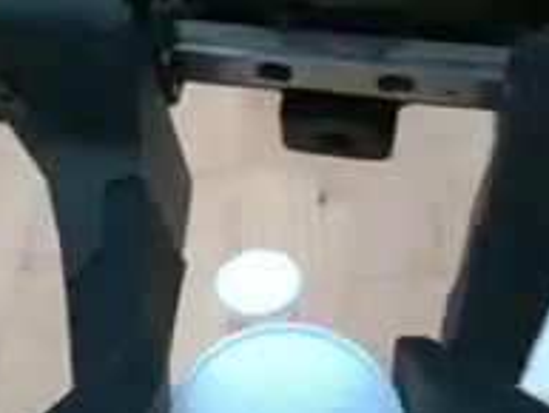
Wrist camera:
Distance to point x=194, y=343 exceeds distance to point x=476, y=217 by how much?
21.3 cm
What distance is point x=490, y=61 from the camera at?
15.1 cm
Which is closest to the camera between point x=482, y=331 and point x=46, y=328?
Point x=482, y=331
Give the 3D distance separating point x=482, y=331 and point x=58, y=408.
6.5 cm
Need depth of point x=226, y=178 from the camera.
41.4 cm
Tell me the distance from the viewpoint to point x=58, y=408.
8.4 cm
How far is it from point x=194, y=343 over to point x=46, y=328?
6.0 cm
